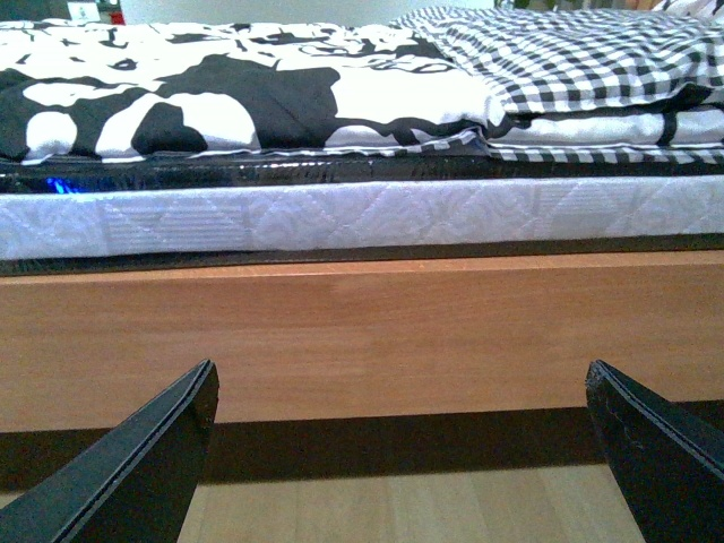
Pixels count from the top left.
Tell me how far into the scene the point at (48, 234) sits, measured from the camera. Use a full sentence.
Answer:
Relative to the camera, the point at (48, 234) sits at a depth of 346 mm.
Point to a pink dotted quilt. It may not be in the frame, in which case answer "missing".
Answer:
missing
Where in the image can you see a folded checked quilt? It may not be in the frame, in which case answer "missing".
Answer:
(589, 58)
